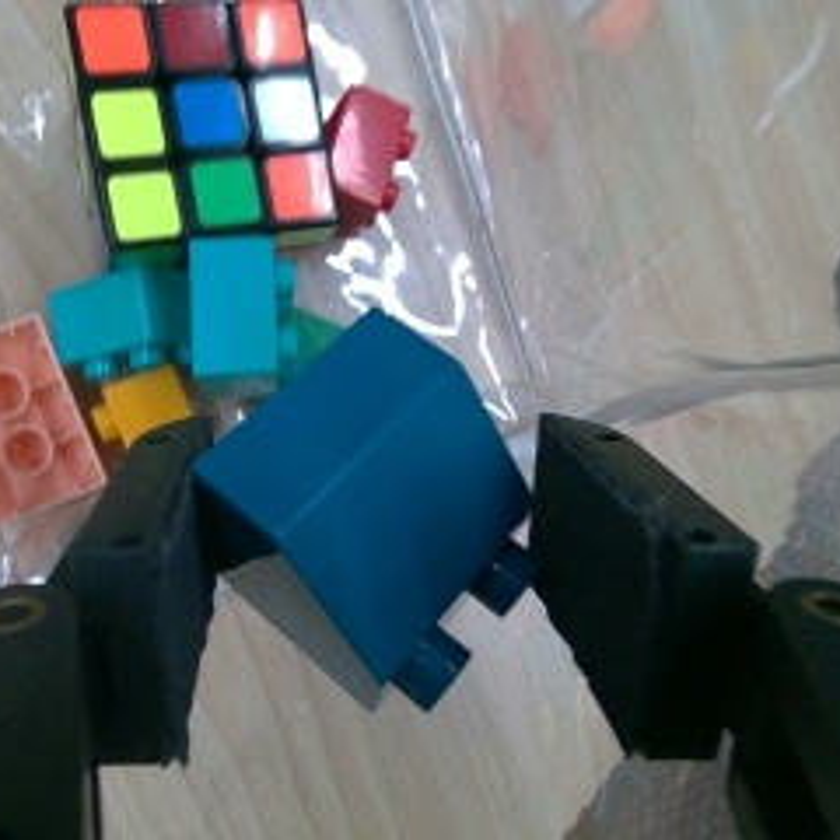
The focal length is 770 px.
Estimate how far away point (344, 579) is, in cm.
7.3
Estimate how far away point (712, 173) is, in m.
0.278
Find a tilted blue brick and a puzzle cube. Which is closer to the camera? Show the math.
Tilted blue brick: pixel (362, 484), depth: about 7.3 cm
Puzzle cube: pixel (201, 124), depth: about 17.1 cm
Comparison: 7.3 < 17.1
Closer to the camera: tilted blue brick
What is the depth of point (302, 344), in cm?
20.1
